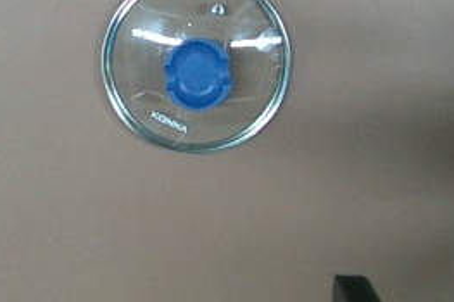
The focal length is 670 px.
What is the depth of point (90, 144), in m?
0.632
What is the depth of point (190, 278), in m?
0.657
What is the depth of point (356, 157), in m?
0.636
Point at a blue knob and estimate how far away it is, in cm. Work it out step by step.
Pixel: (197, 66)
Edge pixels: (193, 38), (202, 108)
Size in the image = √((202 − 193)² + (108 − 38)²) = 71 px
Actual size ≈ 6.0 cm
Distance from the camera = focal length × actual size / size in the image = 670 × 6.0 / 71 = 56.6 cm
